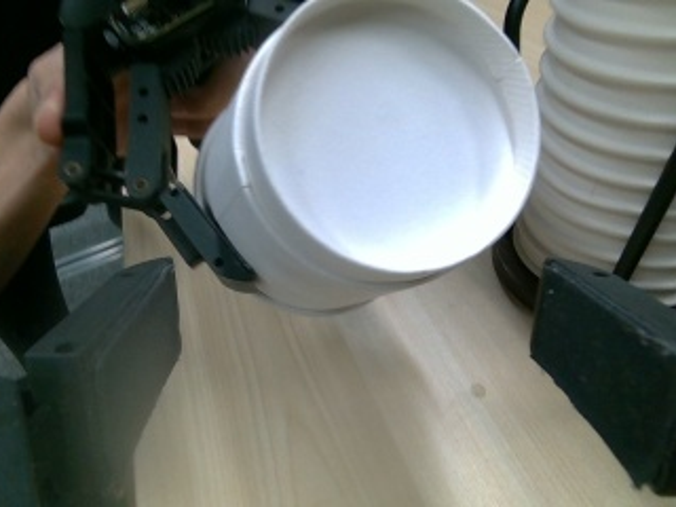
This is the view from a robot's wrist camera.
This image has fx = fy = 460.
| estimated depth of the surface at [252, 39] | 160 millimeters |
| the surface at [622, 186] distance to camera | 164 millimeters |
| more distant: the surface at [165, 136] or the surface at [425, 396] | the surface at [425, 396] |
